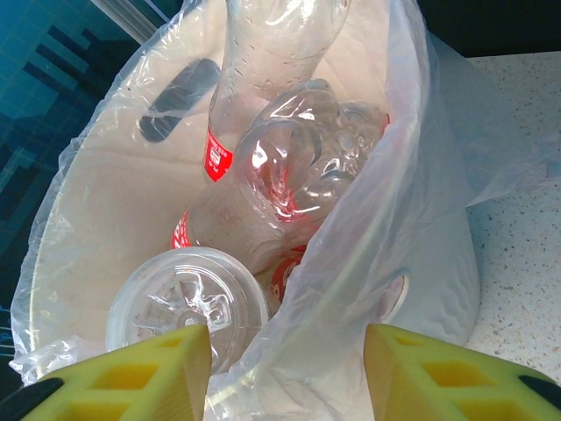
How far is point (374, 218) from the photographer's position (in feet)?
0.301

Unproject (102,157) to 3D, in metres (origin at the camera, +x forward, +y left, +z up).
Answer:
(0.281, 0.148, 0.047)

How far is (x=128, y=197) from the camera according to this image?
28.5cm

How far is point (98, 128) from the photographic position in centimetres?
28.2

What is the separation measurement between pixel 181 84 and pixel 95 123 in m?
0.077

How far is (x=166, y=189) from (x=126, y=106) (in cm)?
7.6

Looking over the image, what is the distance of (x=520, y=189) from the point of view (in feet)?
1.156

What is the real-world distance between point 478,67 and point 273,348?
0.485 m

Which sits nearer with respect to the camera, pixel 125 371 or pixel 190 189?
pixel 125 371

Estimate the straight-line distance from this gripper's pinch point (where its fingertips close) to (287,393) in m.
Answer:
0.016

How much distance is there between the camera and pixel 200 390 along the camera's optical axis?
3.27 inches

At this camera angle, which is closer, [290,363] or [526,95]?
[290,363]

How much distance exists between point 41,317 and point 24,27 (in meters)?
0.675

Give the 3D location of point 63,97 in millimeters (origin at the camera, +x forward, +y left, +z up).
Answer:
(688, 442, 235)

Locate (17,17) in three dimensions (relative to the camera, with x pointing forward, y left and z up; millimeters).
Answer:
(614, 475, 355)

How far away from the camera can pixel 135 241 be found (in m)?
0.275

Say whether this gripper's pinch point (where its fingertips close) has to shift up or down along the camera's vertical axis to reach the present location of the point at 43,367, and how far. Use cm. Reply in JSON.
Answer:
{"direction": "down", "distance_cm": 4.1}

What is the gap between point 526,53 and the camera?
1.343 feet

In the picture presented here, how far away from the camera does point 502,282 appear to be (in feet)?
1.077

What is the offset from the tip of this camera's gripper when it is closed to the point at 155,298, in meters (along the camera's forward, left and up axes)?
(0.059, 0.058, -0.003)

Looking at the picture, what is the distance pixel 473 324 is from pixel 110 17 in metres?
0.845

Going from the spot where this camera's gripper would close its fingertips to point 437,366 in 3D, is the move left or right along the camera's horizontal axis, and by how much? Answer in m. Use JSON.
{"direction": "right", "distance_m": 0.031}

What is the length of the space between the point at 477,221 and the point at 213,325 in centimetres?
32.8

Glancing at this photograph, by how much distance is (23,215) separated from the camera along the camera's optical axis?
0.683m

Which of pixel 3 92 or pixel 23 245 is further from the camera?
pixel 23 245

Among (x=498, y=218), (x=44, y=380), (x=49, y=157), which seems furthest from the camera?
(x=49, y=157)

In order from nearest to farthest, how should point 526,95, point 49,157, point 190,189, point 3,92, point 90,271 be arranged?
point 90,271 < point 190,189 < point 526,95 < point 3,92 < point 49,157
